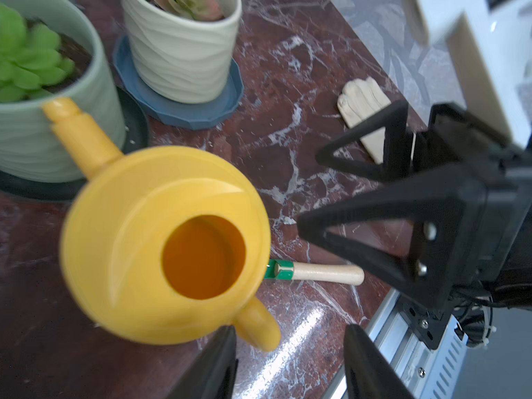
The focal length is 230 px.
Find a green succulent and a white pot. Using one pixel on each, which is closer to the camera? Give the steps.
Green succulent: pixel (22, 55), depth ≈ 14.5 cm
White pot: pixel (180, 49), depth ≈ 20.6 cm
Depths: 14.5 < 20.6
Closer: green succulent
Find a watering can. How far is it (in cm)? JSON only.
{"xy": [167, 240], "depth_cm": 11.2}
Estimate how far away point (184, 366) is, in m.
0.20
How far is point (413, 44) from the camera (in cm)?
49.6
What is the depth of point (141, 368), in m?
0.18
